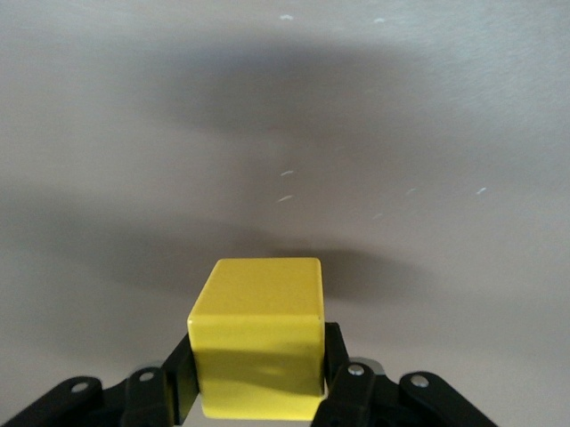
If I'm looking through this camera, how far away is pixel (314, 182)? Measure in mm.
Its depth is about 180 millimetres.
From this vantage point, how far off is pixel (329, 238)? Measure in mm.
It's 191 millimetres away.
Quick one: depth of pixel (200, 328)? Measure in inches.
The depth is 5.0 inches.
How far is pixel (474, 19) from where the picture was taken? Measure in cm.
Roughly 13.9 centimetres from the viewpoint.
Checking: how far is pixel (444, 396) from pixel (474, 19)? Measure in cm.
Around 14.2 centimetres.
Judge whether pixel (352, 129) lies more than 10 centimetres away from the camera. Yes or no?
Yes
